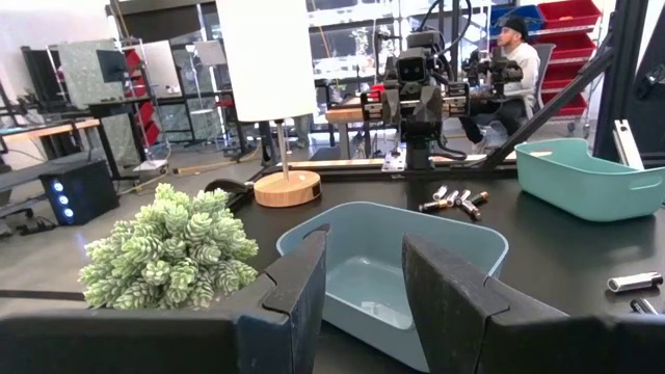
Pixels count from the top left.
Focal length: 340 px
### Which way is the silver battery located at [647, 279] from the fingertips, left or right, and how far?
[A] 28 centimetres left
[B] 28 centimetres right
[B]

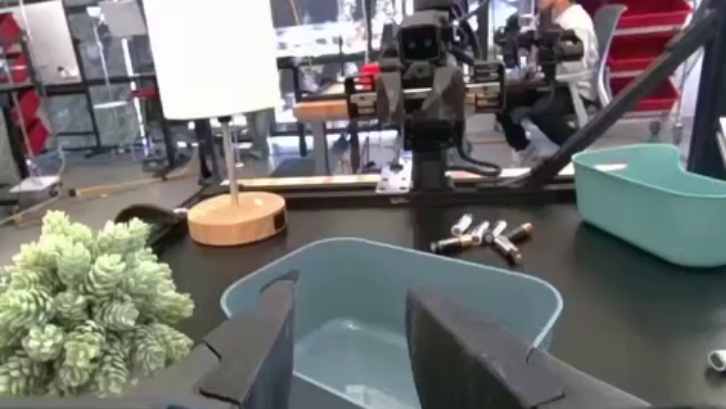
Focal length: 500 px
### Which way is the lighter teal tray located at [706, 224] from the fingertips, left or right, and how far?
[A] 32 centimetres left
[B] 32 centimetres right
[B]

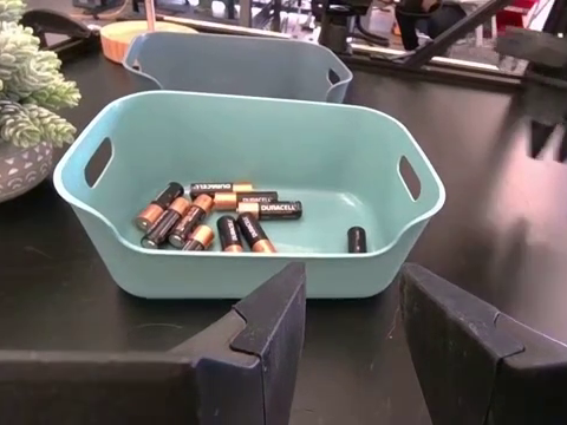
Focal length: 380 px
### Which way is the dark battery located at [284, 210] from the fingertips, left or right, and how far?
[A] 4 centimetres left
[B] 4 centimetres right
[A]

